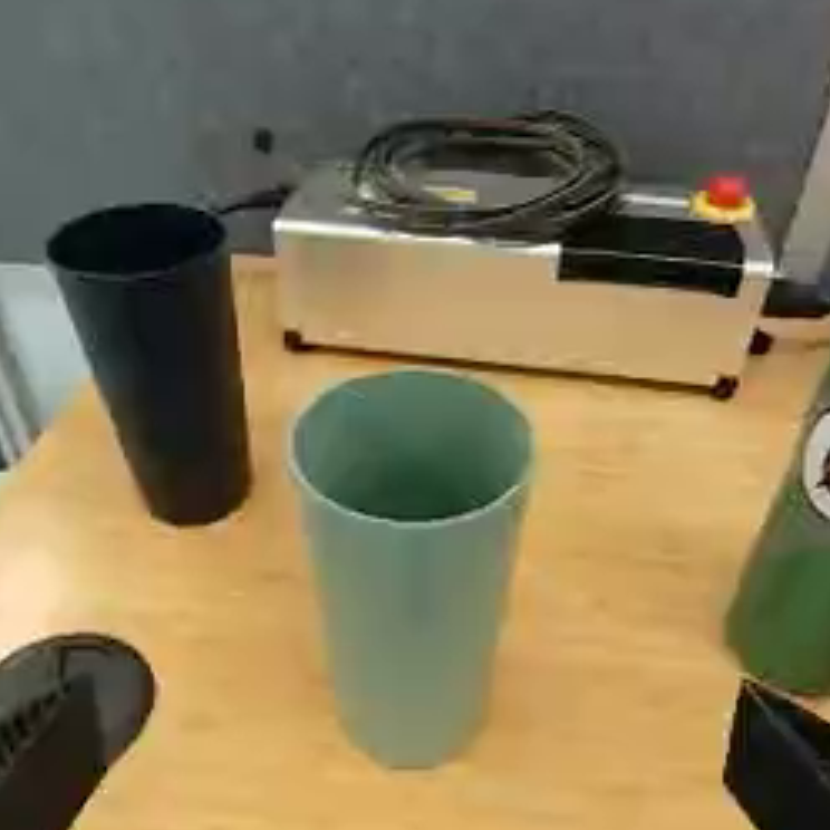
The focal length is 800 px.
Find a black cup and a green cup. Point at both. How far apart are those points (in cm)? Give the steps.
Black cup: pixel (132, 333), depth: about 38.7 cm
Green cup: pixel (406, 460), depth: about 33.9 cm
Difference across the image: about 14.9 cm
Depth difference = 38.7 - 33.9 = 4.8 cm
Distance = sqrt(difference across the image^2 + depth difference^2) = sqrt(14.9^2 + 4.8^2) = 15.7 cm
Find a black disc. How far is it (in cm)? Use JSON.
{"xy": [125, 684], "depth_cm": 40.0}
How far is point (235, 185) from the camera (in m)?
0.764
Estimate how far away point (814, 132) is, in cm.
66.1
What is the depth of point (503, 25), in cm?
64.2
